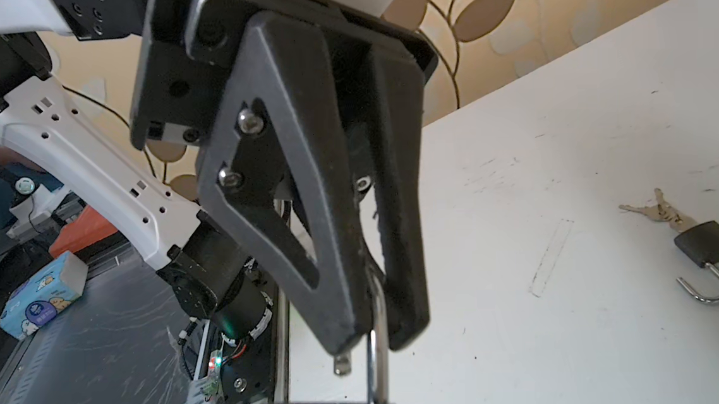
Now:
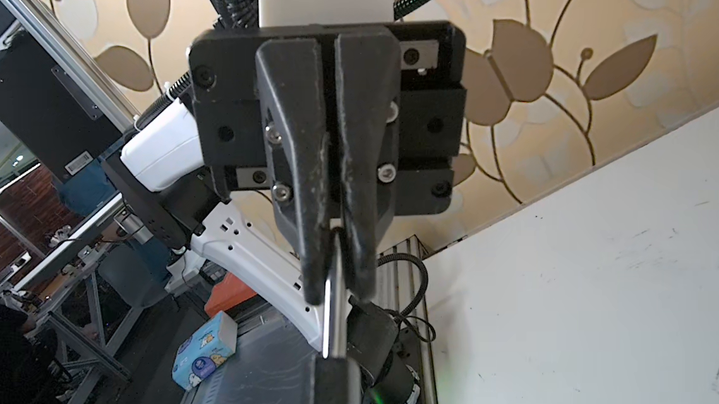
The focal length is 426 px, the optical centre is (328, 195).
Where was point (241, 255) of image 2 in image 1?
[63, 150]
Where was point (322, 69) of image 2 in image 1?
moved
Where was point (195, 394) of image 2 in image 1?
[29, 344]
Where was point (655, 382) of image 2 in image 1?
[483, 289]
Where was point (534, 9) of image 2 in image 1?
out of view
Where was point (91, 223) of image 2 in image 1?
out of view
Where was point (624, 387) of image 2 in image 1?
[456, 296]
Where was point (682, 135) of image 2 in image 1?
[530, 79]
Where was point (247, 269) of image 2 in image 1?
[65, 170]
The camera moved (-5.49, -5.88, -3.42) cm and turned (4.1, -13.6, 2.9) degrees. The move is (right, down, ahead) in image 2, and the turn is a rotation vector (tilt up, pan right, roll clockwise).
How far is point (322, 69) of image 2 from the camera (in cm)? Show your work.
Match in image 1: it moved, so can't triangulate
Depth ≈ 14.0 cm
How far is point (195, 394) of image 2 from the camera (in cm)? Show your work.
Match in image 1: (29, 344)
Lens distortion: small, but non-square pixels can throw off triangulation
Depth ≈ 90.6 cm
